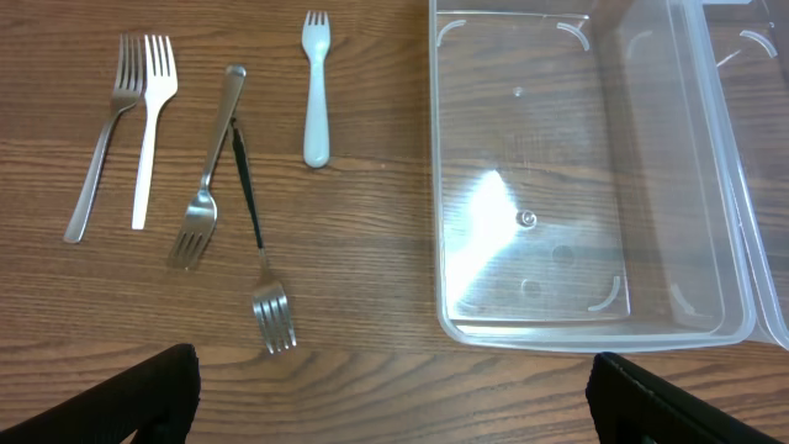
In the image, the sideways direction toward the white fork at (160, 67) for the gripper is left.
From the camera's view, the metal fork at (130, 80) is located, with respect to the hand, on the left.
